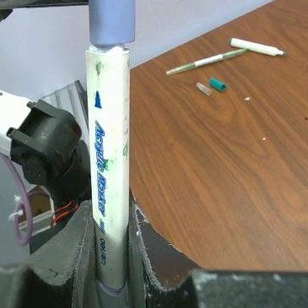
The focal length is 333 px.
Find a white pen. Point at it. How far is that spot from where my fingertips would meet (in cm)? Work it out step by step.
Where the fingertips would meet: at (112, 210), depth ~ 14.9 cm
White pen: at (256, 45), depth ~ 55.9 cm
Forward = object depth - fingertip depth = 55.9 - 14.9 = 41.0 cm
Right of the fingertips ~ 24.1 cm
Down from the fingertips ~ -22.8 cm
Distance = sqrt(forward**2 + right**2 + down**2) = sqrt(41.0**2 + 24.1**2 + (-22.8)**2) = 52.7 cm
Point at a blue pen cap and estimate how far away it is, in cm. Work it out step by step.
Position in the image: (112, 3)
Edge pixels: (88, 5), (135, 5)
Size in pixels = 135 - 88 = 47 px
Actual size ~ 1.2 cm
Distance = focal length * actual size / size in pixels = 333 * 1.2 / 47 = 8.5 cm
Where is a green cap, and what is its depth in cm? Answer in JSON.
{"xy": [214, 85], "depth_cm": 54.3}
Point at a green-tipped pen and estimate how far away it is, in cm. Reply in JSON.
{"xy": [208, 62], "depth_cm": 58.7}
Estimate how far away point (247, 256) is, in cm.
35.9
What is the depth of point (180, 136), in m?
0.508
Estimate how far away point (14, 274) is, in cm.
3.6
